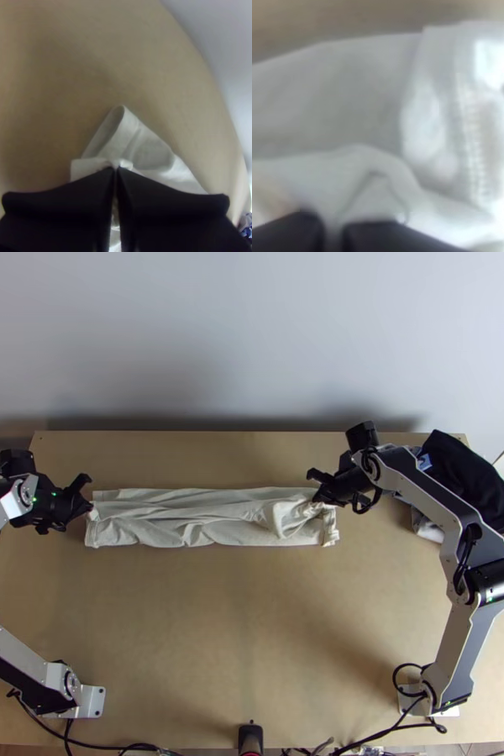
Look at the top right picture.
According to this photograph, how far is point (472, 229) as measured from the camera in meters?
0.102

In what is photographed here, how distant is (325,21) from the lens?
16.3cm

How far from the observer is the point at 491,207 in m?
0.104

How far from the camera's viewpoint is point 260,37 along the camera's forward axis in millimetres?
178

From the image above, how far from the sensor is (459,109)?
107mm

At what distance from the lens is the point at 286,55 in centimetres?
16.5

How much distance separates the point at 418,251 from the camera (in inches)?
2.51

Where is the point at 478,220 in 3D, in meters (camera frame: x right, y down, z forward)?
(0.029, 0.027, 0.103)

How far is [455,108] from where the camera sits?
0.107 meters

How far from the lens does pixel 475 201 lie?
10.4cm

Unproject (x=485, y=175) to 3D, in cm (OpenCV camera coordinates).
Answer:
(3.1, 1.4, 10.5)
